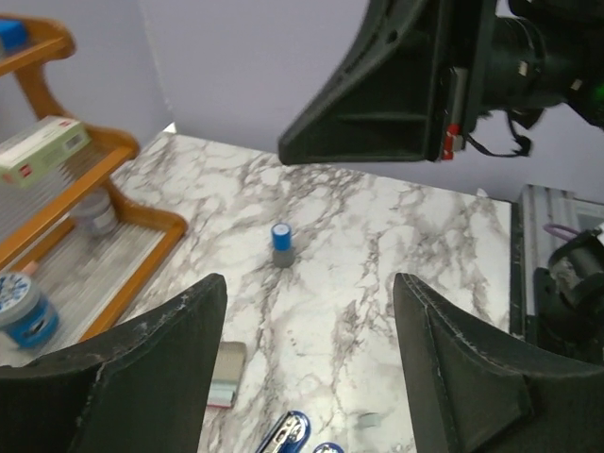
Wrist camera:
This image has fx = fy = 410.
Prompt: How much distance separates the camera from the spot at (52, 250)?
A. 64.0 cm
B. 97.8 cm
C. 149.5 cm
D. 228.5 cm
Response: A

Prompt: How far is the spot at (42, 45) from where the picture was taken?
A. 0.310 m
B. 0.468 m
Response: B

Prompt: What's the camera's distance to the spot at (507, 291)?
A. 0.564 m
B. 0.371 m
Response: A

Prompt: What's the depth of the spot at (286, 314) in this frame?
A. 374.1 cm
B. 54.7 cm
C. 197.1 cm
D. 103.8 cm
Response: B

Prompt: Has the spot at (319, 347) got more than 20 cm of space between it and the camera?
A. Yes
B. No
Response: A

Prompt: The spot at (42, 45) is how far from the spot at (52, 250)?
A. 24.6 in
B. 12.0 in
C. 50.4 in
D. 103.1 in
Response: B

